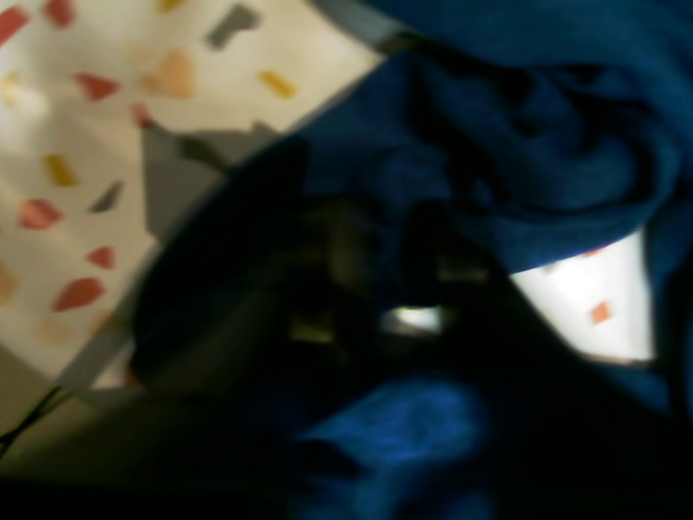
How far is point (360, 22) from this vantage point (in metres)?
0.097

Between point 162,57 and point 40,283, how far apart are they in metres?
0.069

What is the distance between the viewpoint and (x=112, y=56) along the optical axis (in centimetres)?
10.3

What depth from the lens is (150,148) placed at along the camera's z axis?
10.8cm

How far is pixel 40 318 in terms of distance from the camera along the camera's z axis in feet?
0.382

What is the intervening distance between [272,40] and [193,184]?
4.1 cm

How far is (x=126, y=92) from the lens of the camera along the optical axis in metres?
0.105

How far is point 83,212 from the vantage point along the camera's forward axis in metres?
0.113

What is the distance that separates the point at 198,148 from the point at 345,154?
0.040m

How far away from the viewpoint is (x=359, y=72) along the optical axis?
9.5cm

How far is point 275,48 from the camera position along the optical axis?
0.100m

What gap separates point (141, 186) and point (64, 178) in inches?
0.79

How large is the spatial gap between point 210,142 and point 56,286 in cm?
5.7

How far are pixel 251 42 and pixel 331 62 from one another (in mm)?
20

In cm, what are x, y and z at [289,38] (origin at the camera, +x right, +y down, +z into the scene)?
(-1.4, -5.5, 10.0)

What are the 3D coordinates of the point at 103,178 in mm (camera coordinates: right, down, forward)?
(-63, -21, 111)

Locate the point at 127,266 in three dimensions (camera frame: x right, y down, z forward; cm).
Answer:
(-5.6, 0.2, 10.9)

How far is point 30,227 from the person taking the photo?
0.115 m
